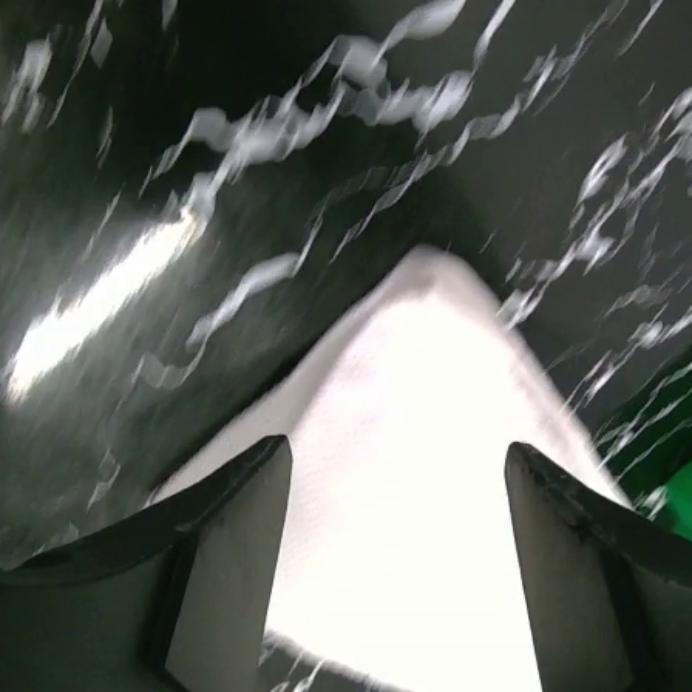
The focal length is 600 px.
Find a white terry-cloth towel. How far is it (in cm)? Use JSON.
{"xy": [397, 586], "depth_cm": 35.8}
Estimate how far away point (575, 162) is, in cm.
25.8
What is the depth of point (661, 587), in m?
0.060
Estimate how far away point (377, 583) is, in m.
0.347
